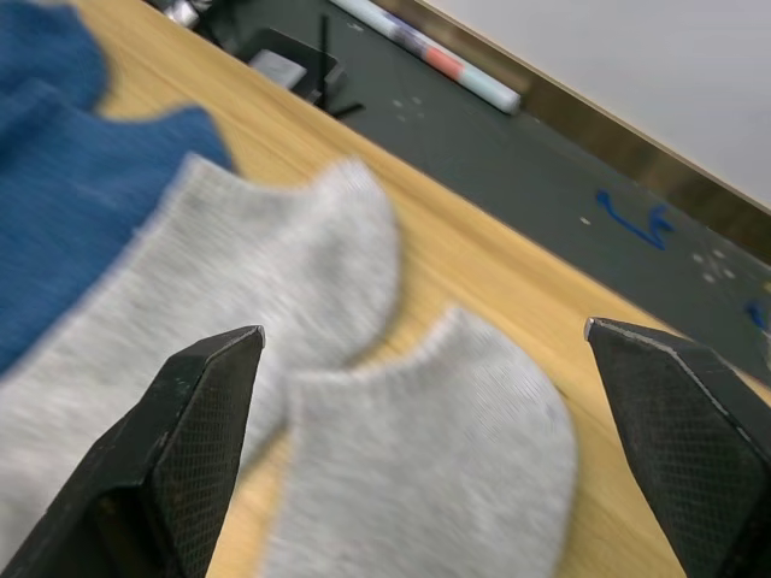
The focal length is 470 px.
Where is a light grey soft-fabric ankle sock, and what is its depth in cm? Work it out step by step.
Pixel: (431, 469)
Endpoints: (293, 443), (575, 443)
Apparent size = 575 − 293 = 282 px
Physical size ≈ 10.3 cm
Distance = focal length × physical size / apparent size = 470 × 10.3 / 282 = 17.2 cm
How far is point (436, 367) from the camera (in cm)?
18.2
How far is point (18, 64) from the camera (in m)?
0.229
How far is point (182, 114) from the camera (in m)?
0.224
